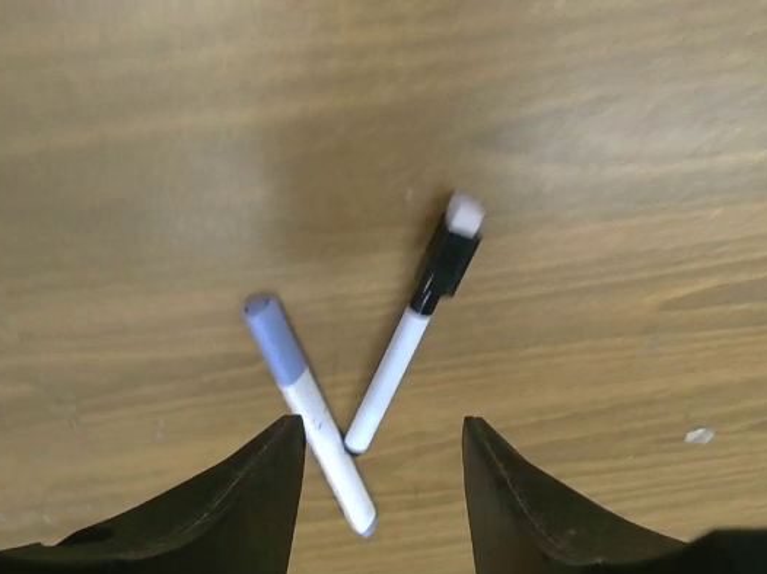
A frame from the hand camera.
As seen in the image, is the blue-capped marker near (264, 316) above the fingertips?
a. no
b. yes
b
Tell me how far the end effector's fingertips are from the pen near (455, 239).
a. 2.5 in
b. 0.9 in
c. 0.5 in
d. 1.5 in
a
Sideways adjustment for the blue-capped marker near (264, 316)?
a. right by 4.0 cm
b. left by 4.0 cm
b
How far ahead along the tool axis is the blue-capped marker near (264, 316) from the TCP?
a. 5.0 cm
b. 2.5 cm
a
